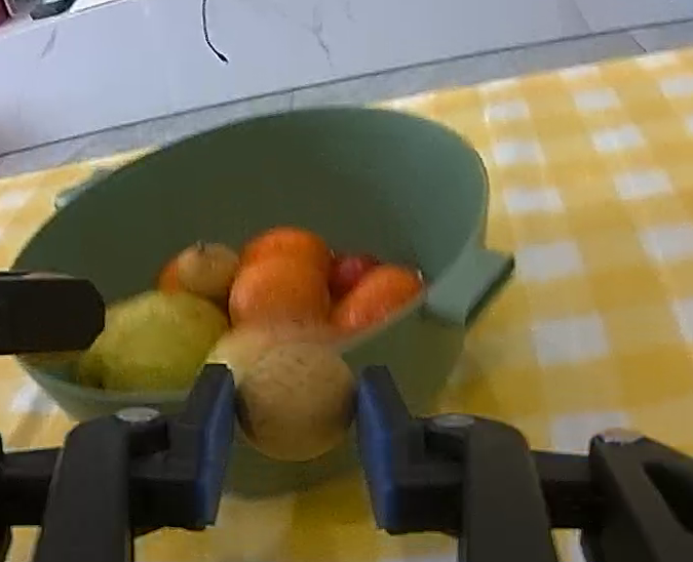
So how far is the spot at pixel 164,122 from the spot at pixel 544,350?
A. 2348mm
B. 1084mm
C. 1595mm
C
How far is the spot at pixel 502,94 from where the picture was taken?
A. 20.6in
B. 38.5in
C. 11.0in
A
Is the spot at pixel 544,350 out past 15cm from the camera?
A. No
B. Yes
B
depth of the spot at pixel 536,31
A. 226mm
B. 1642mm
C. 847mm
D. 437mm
B
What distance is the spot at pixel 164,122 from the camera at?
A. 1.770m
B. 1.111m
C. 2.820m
A
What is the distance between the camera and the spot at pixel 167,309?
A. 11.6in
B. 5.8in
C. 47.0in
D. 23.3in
A
